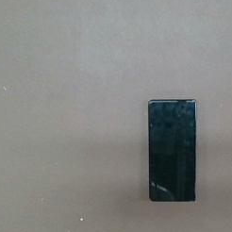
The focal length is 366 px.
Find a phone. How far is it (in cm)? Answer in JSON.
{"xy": [172, 149], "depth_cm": 55.4}
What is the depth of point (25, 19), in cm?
53.6
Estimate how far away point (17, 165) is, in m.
0.567
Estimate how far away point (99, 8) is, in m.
0.533
